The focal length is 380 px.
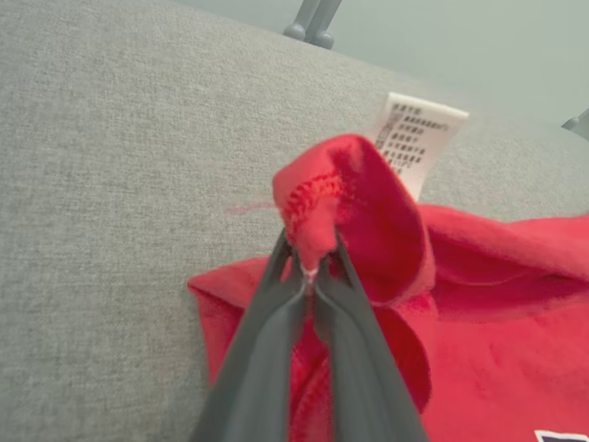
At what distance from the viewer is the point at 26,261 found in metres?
0.12

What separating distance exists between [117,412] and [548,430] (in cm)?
18.1

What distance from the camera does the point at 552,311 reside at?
21.4 centimetres

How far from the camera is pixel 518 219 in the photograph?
26.7cm

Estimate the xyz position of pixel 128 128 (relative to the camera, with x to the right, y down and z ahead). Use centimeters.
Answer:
(-7.3, -4.1, 16.4)

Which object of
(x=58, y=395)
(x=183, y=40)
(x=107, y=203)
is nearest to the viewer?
(x=58, y=395)

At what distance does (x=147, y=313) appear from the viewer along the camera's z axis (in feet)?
0.41

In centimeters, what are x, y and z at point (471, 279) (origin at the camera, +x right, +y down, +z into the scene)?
(9.4, 3.1, 19.7)

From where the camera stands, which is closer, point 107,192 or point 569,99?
point 107,192

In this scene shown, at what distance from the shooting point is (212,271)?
0.461 feet

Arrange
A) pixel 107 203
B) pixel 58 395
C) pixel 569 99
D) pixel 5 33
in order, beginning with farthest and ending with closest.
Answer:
pixel 569 99 → pixel 5 33 → pixel 107 203 → pixel 58 395

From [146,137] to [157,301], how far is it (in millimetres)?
77

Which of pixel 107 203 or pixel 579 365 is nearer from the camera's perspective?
pixel 107 203

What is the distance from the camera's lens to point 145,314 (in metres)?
0.12

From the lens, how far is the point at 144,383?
11.3 centimetres

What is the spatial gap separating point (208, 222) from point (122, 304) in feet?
0.15

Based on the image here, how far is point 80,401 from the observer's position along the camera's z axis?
10.4 cm

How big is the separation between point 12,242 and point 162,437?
0.253 ft

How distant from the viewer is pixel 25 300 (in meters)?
0.11

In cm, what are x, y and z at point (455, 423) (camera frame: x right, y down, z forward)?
(6.6, 8.2, 15.0)

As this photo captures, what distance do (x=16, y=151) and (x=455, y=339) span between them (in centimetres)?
20.2

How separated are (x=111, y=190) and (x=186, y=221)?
0.100ft

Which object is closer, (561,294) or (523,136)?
(561,294)
